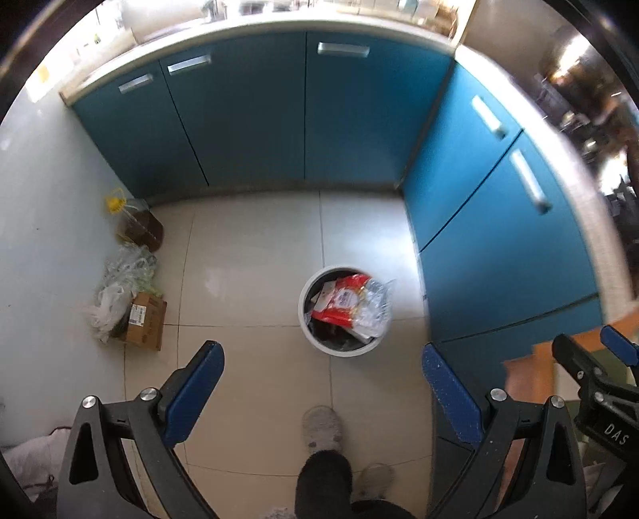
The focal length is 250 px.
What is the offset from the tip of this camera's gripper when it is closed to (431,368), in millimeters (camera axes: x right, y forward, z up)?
(51, -35, -9)

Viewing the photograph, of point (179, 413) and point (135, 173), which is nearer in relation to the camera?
point (179, 413)

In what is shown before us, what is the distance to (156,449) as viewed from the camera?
4.3 centimetres

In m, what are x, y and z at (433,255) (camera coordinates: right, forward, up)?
(0.374, 0.735, 0.052)

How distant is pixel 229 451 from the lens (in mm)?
654

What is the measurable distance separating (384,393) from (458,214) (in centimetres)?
63.5

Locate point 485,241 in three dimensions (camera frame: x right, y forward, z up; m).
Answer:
(0.388, 0.471, 0.070)

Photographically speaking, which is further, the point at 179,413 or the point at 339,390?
the point at 339,390

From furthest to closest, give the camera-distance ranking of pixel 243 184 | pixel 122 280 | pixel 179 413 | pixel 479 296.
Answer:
pixel 243 184
pixel 122 280
pixel 479 296
pixel 179 413

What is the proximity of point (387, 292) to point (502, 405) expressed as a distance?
57.0 cm

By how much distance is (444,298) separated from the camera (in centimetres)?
67.1

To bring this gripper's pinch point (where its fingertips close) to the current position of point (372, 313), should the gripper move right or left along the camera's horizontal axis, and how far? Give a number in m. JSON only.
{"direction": "right", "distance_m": 0.132}

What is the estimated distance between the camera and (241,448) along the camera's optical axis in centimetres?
66.3

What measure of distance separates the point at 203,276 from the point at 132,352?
46.9 centimetres

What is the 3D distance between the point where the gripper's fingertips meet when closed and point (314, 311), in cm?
53.1

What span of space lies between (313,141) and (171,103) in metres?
0.495

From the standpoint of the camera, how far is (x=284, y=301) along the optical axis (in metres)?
0.860

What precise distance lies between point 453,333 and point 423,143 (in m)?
0.631

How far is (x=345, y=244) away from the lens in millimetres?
948

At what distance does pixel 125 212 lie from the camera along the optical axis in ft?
2.221

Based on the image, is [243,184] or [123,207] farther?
[243,184]

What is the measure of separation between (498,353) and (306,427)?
61.8 cm

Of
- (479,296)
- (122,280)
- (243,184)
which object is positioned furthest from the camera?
(243,184)

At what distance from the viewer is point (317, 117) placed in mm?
643

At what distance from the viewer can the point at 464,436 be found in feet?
0.207

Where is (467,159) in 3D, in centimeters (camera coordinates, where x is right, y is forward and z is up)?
(37.9, 49.2, 28.6)

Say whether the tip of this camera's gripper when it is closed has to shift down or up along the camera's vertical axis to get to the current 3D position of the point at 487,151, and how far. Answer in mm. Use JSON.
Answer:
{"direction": "up", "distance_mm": 311}
